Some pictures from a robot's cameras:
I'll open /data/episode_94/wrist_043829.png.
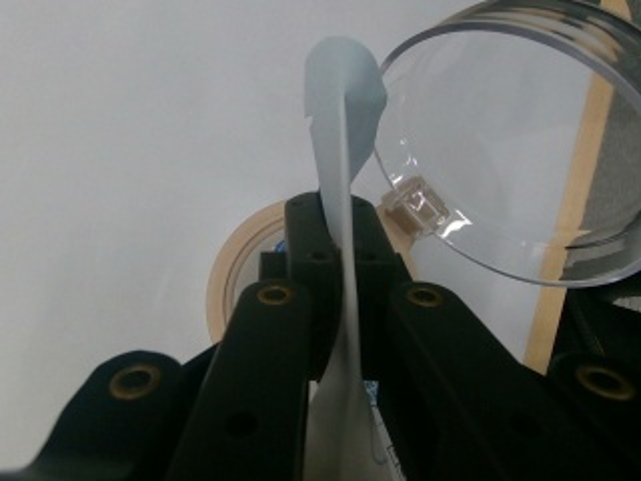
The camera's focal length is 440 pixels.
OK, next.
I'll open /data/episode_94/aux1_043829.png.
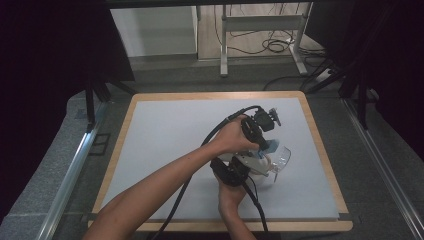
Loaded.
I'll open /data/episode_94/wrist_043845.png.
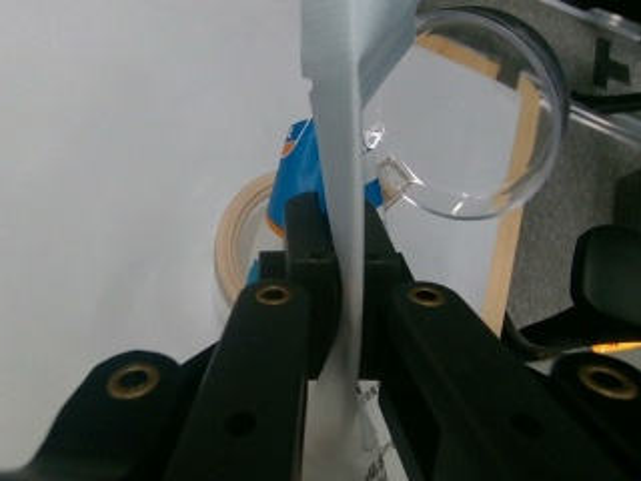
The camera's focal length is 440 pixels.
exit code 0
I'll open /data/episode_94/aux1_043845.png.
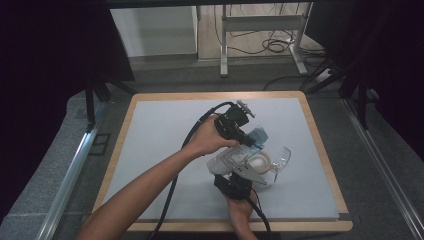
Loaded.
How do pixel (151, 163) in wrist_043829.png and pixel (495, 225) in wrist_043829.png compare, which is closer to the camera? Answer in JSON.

{"value": "pixel (495, 225) in wrist_043829.png"}

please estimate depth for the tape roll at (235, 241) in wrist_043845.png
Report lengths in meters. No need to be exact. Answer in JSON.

{"value_m": 0.19}

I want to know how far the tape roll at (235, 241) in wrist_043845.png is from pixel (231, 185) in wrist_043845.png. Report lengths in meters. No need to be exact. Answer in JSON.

{"value_m": 0.12}

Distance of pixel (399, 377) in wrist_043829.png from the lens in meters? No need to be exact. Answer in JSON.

{"value_m": 0.07}

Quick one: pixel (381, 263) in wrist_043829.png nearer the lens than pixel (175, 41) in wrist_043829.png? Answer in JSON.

{"value": true}

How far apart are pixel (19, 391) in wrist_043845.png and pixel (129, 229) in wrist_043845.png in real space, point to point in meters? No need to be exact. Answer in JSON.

{"value_m": 0.11}

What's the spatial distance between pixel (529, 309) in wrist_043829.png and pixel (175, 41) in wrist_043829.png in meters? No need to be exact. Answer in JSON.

{"value_m": 0.27}

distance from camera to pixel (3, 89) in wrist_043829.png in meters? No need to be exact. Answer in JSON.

{"value_m": 0.24}

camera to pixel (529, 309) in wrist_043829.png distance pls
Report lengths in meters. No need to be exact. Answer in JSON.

{"value_m": 0.27}

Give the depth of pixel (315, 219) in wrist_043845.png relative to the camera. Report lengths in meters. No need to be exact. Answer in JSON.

{"value_m": 0.11}

